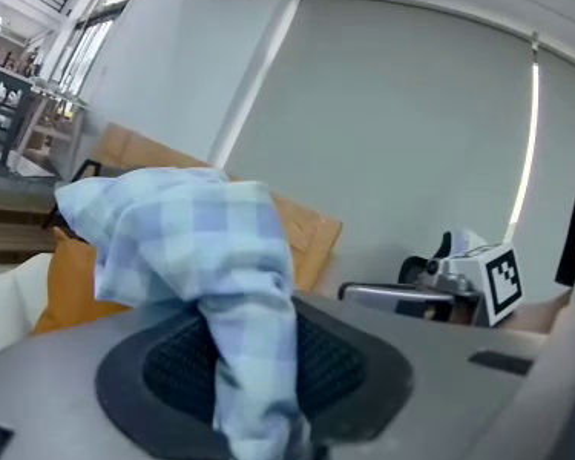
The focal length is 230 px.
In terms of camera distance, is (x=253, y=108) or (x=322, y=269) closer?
(x=322, y=269)

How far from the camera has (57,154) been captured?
161.3cm

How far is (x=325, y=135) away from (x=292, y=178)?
32.9 centimetres

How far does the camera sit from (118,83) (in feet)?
5.14

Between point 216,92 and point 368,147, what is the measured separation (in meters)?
1.02

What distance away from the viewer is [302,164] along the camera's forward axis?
1.35 m

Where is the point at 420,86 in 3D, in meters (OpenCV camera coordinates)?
(0.837, -0.801, 1.149)

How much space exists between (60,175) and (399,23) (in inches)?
124.68

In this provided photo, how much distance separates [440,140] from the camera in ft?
3.79

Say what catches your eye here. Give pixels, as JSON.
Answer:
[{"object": "cloth", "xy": [192, 235]}]

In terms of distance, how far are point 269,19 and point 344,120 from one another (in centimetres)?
89.8

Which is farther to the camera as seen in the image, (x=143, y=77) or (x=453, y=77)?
(x=143, y=77)

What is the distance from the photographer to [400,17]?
1.12 meters

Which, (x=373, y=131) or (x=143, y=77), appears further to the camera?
(x=143, y=77)

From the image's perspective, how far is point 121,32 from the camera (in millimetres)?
1594

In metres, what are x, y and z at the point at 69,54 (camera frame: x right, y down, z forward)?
(-4.226, -3.256, 2.420)

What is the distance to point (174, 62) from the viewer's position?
1.37 meters

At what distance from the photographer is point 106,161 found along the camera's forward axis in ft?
4.75
